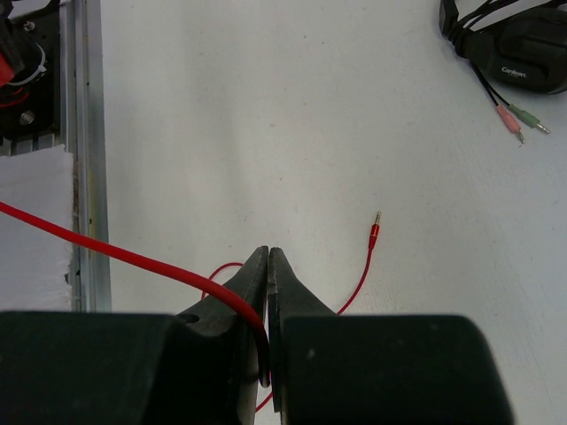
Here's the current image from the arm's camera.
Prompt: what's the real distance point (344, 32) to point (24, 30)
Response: 17.3 inches

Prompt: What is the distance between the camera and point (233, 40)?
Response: 17.2 inches

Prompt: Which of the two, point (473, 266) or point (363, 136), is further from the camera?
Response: point (363, 136)

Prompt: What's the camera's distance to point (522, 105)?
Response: 14.2 inches

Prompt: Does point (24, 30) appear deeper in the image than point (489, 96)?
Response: yes

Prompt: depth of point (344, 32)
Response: 16.5 inches

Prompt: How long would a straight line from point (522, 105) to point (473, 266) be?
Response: 7.2 inches

